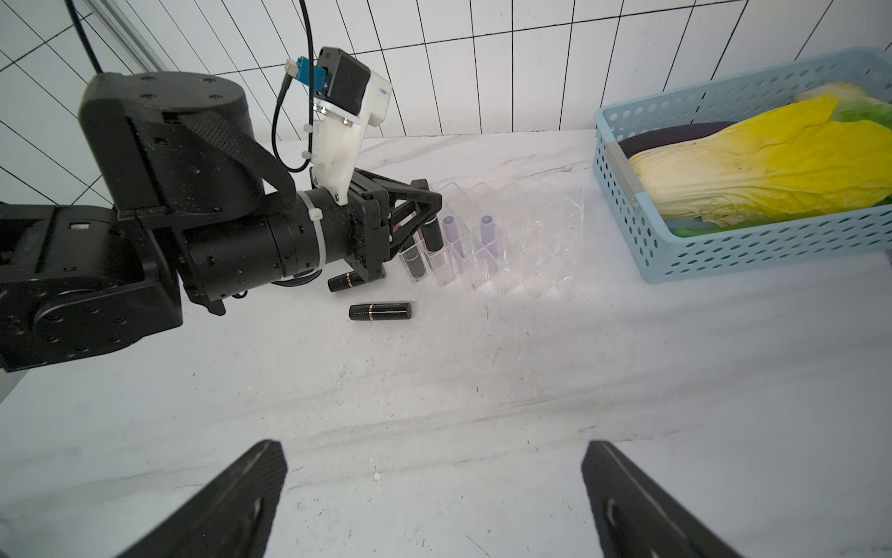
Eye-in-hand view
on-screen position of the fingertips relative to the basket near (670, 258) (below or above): below
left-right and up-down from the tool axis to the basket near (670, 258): 231 millimeters to the right / 32 millimeters down
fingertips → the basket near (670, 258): 322 millimeters
